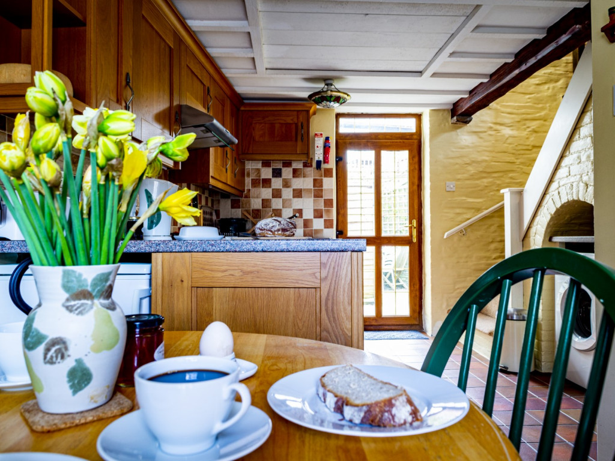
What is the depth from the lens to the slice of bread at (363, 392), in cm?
50.9
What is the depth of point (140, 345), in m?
0.66
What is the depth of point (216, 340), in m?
0.74
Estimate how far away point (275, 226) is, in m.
3.16
